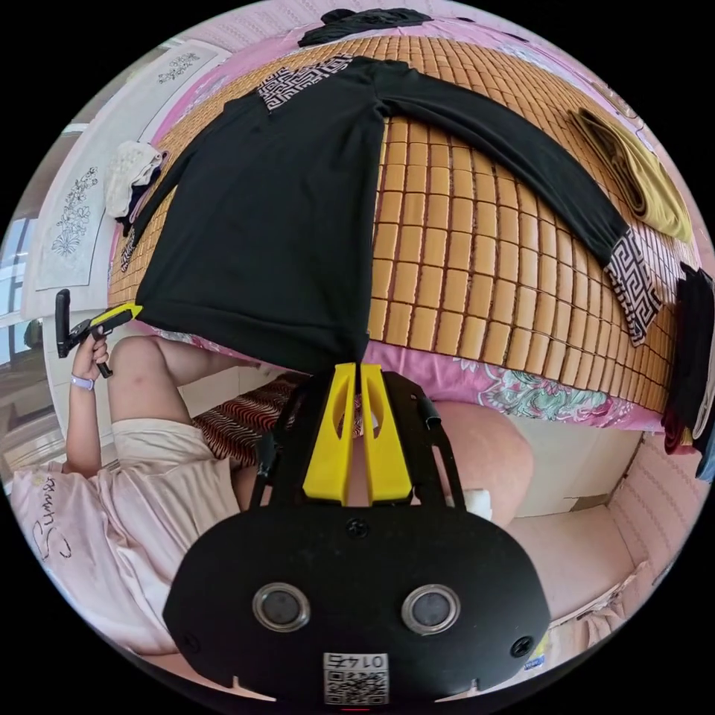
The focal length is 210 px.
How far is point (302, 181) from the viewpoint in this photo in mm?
172

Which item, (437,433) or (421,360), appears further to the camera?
(421,360)

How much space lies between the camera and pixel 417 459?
0.07 meters

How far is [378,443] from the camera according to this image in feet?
0.24

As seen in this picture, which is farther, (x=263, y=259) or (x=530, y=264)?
(x=263, y=259)

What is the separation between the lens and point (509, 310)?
0.483ft

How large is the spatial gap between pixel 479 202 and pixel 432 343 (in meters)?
0.14

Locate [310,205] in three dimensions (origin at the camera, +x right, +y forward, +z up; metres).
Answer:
(-0.046, 0.178, 0.165)

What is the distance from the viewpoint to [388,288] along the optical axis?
0.576 ft

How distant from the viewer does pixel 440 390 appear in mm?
197

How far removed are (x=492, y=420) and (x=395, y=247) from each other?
19.4cm

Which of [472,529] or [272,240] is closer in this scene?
[472,529]

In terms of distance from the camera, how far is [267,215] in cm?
18.9

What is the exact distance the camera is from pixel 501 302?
5.84 inches

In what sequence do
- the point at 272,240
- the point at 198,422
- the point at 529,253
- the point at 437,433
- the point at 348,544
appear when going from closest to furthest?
1. the point at 348,544
2. the point at 437,433
3. the point at 529,253
4. the point at 272,240
5. the point at 198,422

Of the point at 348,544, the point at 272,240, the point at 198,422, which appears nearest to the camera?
the point at 348,544

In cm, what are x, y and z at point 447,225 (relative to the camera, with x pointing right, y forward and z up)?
(8.2, 15.1, 12.4)

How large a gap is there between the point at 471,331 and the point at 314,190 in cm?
20.9

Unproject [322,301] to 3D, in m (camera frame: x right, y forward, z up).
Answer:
(-0.031, 0.193, 0.061)

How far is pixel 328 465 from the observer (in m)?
0.07

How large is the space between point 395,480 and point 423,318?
14.2 centimetres

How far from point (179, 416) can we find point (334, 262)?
1.282 ft
